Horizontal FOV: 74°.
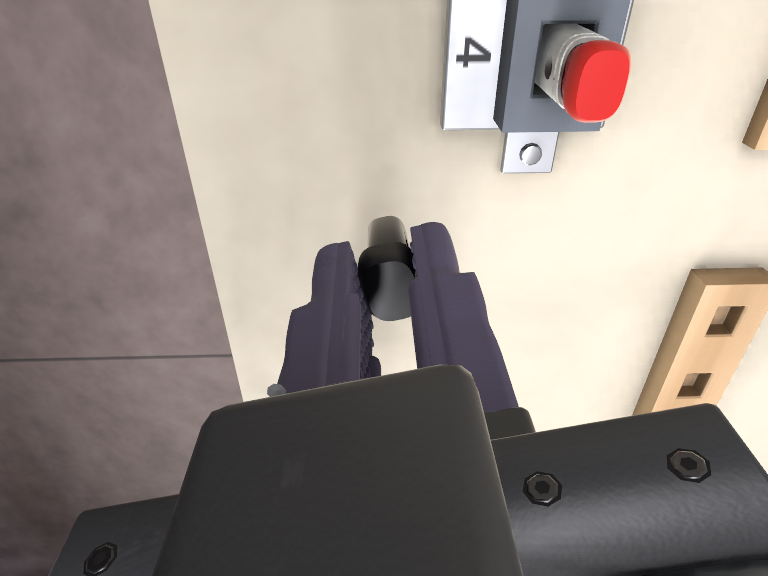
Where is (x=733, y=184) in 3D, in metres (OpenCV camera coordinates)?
(0.172, -0.051, 0.252)

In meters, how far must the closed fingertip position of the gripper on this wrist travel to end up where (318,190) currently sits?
0.105

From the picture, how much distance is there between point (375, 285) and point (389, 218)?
3.0cm

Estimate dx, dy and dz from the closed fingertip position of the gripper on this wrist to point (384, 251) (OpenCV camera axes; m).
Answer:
(-0.002, -0.005, -0.012)

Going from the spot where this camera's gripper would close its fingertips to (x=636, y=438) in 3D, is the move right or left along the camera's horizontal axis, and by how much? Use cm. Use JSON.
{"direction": "right", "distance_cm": 3.1}

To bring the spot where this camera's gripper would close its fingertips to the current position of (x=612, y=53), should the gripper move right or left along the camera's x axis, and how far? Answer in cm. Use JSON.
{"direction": "right", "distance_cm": 6.8}

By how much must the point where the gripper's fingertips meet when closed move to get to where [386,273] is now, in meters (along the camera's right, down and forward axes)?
(-0.001, 0.001, -0.012)

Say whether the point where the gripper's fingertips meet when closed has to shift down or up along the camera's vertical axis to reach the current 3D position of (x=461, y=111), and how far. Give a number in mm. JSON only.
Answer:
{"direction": "up", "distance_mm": 71}

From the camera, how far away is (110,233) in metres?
1.133

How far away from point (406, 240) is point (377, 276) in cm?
2.7

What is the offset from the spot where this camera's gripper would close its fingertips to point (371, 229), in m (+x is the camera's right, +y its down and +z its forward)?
(-0.006, -0.014, 0.009)

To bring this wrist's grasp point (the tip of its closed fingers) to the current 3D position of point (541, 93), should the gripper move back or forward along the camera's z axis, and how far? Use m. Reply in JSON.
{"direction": "forward", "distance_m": 0.044}

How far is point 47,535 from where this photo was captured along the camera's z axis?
5.948ft

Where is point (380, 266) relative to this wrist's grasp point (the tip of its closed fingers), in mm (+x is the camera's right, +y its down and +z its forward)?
(-3, -1, -13)

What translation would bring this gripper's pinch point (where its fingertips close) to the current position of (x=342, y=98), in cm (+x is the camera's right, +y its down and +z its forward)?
(-2.0, -7.7, 6.6)

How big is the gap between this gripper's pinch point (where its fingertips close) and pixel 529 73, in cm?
10.0

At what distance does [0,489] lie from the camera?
165.3cm

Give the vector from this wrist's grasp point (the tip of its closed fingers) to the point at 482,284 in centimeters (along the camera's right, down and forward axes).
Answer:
(5.3, 0.3, 12.5)

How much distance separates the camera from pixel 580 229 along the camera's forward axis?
0.265m
